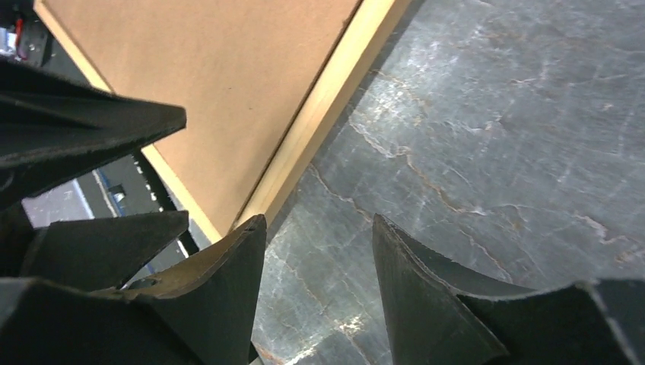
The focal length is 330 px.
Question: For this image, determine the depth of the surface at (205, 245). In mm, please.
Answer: 274 mm

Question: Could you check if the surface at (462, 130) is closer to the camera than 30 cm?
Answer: yes

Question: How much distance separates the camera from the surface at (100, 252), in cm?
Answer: 17.9 cm

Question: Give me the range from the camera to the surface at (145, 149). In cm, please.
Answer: 28.3 cm

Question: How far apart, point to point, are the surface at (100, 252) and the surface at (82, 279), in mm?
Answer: 17 mm

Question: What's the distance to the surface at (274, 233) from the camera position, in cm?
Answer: 22.9 cm

